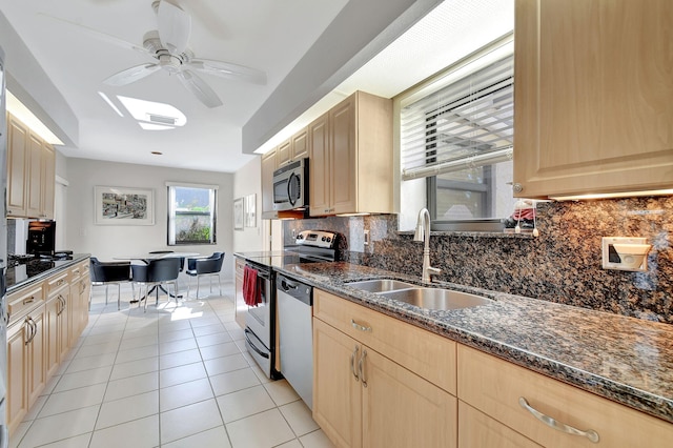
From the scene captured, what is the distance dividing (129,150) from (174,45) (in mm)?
3881

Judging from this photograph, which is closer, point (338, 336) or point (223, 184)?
point (338, 336)

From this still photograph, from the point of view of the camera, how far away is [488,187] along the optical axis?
1776 mm

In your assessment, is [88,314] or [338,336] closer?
[338,336]

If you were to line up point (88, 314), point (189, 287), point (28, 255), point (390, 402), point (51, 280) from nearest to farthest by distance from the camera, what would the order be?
point (390, 402) → point (51, 280) → point (28, 255) → point (88, 314) → point (189, 287)

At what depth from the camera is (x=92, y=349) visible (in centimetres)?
291

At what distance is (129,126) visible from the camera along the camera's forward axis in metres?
3.70

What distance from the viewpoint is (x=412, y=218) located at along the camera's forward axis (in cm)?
213

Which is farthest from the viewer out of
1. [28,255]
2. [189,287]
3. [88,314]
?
[189,287]

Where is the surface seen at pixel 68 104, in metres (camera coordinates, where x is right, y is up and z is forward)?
(-2.77, 1.24, 3.07)

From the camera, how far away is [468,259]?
1.61m

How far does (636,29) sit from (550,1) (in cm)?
30

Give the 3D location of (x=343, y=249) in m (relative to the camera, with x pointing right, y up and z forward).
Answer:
(0.06, -0.23, 2.70)

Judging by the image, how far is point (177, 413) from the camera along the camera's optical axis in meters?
1.92

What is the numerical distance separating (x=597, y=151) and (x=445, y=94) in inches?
46.7

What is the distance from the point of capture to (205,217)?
6355 mm

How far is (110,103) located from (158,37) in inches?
68.7

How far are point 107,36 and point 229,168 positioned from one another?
4.62 metres

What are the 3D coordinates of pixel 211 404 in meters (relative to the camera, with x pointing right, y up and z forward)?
(-0.85, -1.23, 2.02)

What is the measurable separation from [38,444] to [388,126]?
2.86m

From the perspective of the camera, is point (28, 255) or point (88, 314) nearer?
point (28, 255)

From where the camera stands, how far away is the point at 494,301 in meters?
1.29

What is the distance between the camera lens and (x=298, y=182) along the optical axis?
2738mm
